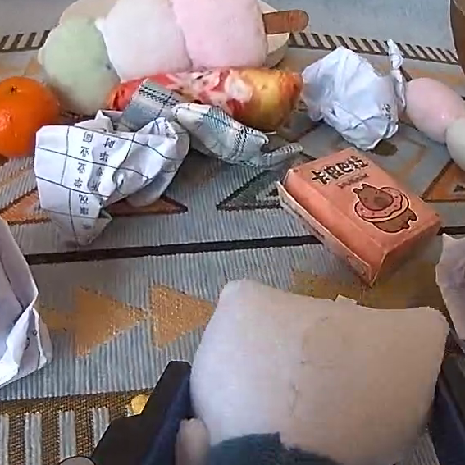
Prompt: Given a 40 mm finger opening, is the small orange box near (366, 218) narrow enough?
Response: no

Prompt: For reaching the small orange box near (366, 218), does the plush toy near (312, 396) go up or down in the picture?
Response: up

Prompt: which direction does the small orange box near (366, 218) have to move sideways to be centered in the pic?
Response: left

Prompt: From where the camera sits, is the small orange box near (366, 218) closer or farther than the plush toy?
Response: farther

